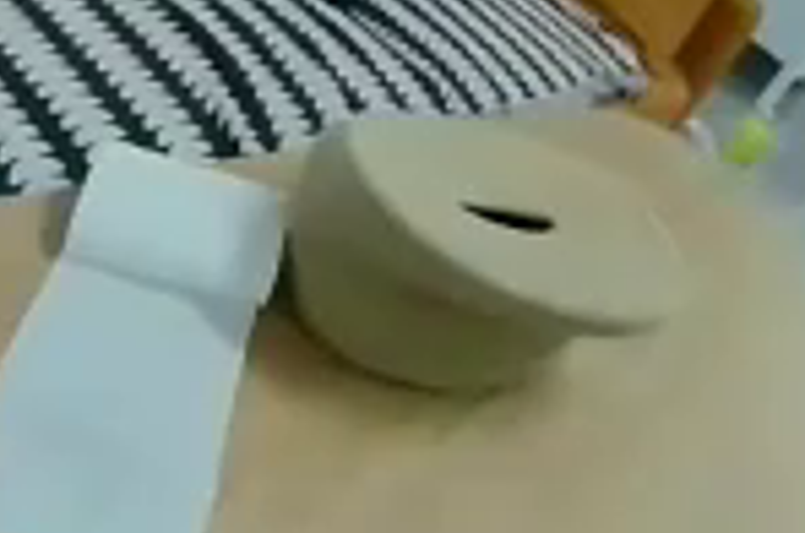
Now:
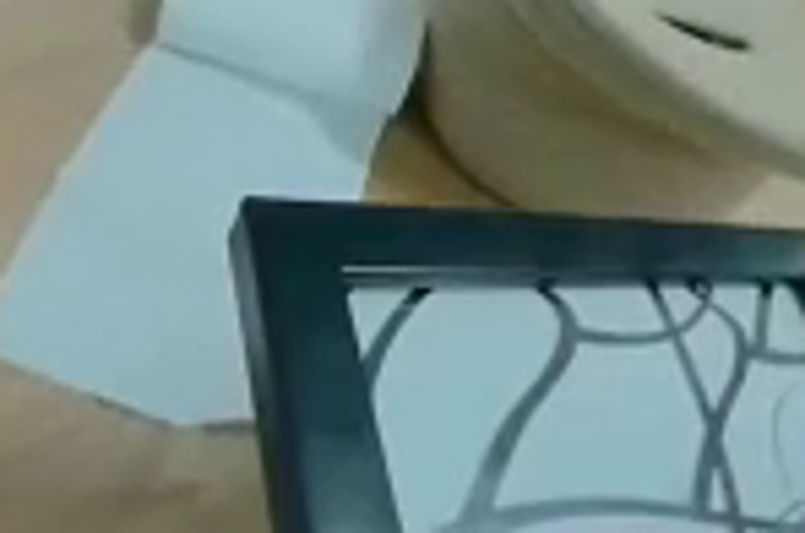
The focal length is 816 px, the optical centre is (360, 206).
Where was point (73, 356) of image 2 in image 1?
[15, 525]
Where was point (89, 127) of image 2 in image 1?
[14, 335]
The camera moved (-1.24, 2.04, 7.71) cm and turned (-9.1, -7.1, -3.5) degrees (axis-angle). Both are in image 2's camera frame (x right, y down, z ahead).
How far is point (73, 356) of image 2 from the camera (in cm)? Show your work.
In image 1: (15, 525)
Lens distortion: too large to triangulate
Depth ≈ 23.0 cm
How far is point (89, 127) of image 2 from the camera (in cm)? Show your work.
In image 1: (14, 335)
Lens distortion: too large to triangulate
Depth ≈ 28.4 cm
